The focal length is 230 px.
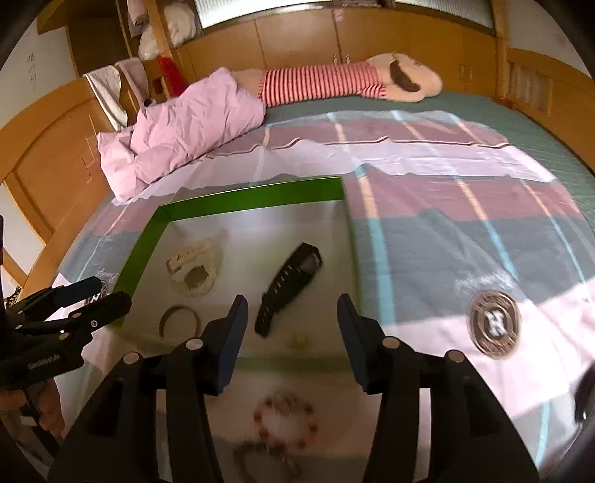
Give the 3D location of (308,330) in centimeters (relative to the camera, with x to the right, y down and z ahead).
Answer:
(1.4, 8.9, 21.8)

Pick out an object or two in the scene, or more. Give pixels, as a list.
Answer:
- beaded bracelet (285, 419)

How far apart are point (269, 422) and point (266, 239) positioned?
23.0 centimetres

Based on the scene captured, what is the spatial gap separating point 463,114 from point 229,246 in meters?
0.89

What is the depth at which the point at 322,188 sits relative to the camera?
279mm

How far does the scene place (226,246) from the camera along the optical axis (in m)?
0.32

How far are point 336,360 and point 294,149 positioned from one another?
44.2cm

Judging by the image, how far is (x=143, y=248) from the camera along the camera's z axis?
27.1 cm

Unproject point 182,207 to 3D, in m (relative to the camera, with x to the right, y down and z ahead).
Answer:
(-0.167, -0.050, 0.311)

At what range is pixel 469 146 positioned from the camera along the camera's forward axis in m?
0.41

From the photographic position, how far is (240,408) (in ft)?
0.56

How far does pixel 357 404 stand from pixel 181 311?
22.8cm

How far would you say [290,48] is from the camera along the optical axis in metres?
0.83

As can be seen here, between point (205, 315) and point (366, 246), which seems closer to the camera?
point (205, 315)

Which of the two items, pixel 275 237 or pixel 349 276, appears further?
pixel 275 237

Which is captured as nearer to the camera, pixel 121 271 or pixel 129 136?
pixel 121 271

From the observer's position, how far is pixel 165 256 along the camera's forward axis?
12.39 inches

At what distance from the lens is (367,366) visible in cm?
6.3
